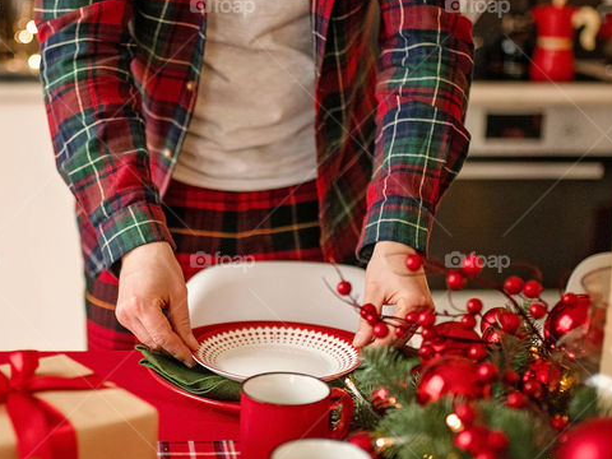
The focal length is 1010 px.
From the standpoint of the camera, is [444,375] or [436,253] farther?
[436,253]

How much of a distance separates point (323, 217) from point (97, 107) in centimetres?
39

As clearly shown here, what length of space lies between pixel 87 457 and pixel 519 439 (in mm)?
292

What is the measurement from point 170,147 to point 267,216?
17 centimetres

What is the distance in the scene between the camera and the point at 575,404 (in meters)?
0.77

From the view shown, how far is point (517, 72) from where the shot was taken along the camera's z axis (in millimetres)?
2677

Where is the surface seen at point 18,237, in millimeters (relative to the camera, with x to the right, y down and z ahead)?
(-697, 19, 2409)

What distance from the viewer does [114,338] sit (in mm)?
1373

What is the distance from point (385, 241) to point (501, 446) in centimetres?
48

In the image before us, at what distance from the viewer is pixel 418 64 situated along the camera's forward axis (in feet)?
4.35

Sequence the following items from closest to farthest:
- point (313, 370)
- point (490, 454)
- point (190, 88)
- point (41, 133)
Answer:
point (490, 454) < point (313, 370) < point (190, 88) < point (41, 133)

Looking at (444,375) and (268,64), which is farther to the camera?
(268,64)

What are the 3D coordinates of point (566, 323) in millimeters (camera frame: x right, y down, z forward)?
(216, 79, 869)

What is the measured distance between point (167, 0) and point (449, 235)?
138cm

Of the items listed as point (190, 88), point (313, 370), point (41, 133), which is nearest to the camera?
point (313, 370)

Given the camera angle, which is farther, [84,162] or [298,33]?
[298,33]

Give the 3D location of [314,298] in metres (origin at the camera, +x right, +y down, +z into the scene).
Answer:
(0.01, 0.08, 1.19)

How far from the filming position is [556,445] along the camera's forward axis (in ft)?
2.36

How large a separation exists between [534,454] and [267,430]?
0.22 m

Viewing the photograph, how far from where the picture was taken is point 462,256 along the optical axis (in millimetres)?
2562

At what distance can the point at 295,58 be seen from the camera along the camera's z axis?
140 centimetres

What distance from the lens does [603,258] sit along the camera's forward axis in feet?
3.03

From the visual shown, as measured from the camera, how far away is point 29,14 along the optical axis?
268 centimetres
